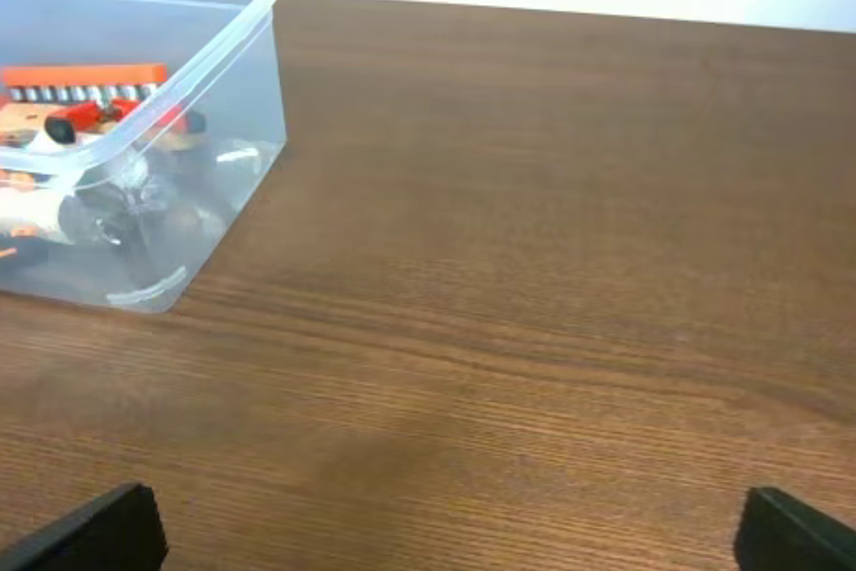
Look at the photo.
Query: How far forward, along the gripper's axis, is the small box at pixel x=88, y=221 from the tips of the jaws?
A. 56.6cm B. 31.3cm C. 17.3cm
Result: C.
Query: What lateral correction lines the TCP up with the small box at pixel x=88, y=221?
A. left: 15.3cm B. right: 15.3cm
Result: A.
